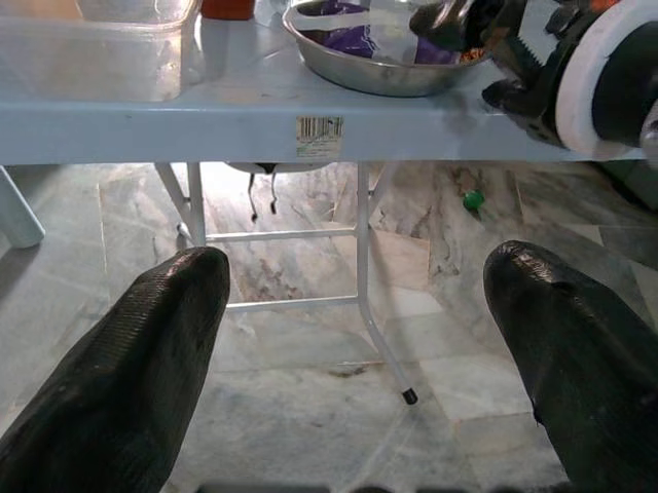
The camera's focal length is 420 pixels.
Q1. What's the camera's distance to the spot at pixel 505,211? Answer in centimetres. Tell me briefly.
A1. Roughly 140.2 centimetres from the viewpoint.

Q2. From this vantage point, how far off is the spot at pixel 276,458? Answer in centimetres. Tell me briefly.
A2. Roughly 82.1 centimetres.

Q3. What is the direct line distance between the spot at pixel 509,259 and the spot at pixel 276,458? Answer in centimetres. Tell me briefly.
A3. It's about 85.0 centimetres.

